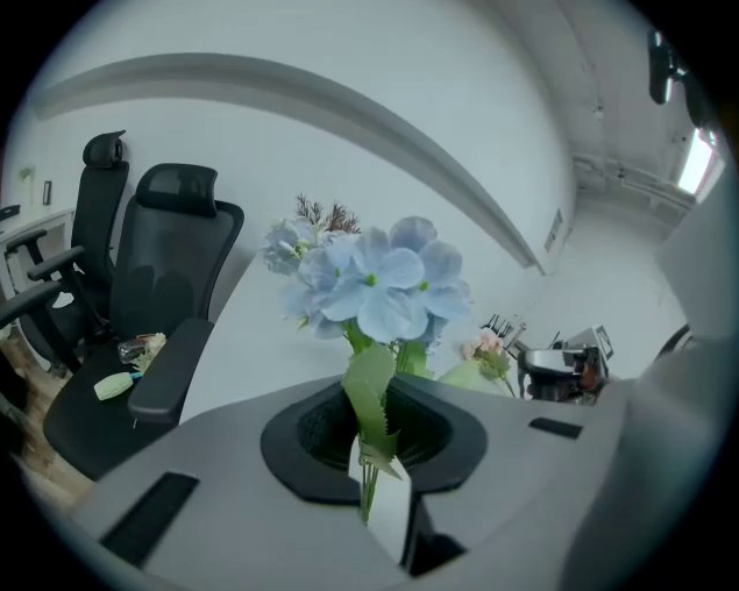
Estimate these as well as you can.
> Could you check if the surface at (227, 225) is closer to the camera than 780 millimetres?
Yep.
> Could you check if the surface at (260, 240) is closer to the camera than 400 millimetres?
Nope.
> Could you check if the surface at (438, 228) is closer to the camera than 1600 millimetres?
Yep.
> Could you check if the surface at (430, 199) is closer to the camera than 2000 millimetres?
Yep.
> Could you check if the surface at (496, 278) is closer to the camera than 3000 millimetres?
Yep.
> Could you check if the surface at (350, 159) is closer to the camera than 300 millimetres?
Nope.
